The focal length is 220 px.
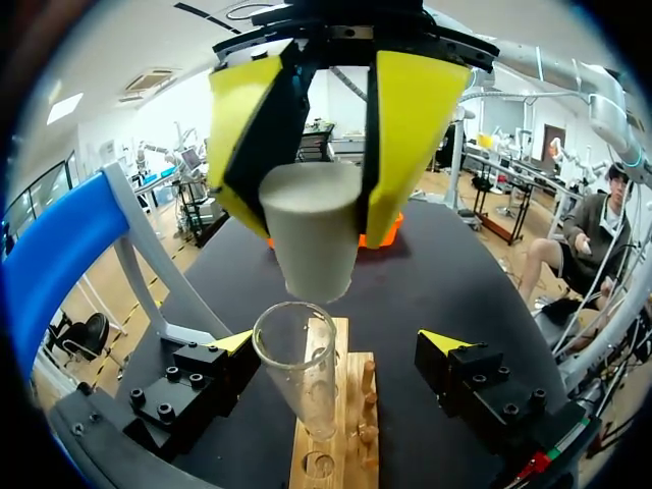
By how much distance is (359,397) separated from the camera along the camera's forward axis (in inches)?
7.63

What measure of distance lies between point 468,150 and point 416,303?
5.174 meters

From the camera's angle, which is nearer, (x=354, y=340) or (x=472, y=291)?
(x=354, y=340)

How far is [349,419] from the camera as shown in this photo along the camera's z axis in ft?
0.569

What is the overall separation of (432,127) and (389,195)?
32mm

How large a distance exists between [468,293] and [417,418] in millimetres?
232

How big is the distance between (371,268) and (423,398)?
0.809 ft

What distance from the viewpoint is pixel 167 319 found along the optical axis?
29.1cm

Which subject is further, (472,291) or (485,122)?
(485,122)

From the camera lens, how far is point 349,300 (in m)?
0.334

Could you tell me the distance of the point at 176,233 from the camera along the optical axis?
2.265 m

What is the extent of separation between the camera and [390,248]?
44.1 centimetres

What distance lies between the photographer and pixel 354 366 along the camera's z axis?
8.96 inches

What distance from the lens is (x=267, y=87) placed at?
0.205 feet

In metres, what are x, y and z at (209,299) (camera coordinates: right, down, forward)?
(-0.229, 0.080, 0.338)

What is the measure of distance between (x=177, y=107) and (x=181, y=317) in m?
6.114

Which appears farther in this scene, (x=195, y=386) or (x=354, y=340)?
(x=354, y=340)

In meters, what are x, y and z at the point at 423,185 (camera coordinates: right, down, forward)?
(1.386, -1.098, 3.116)

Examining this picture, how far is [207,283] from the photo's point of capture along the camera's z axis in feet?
1.220

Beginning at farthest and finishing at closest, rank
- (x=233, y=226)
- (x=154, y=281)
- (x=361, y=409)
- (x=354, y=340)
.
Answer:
(x=154, y=281) > (x=233, y=226) > (x=354, y=340) > (x=361, y=409)

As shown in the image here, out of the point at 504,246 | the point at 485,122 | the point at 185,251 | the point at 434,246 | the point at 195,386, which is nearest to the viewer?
the point at 195,386

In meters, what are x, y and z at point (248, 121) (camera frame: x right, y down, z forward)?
(-0.032, -0.048, 0.063)

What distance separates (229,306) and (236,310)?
0.72 inches
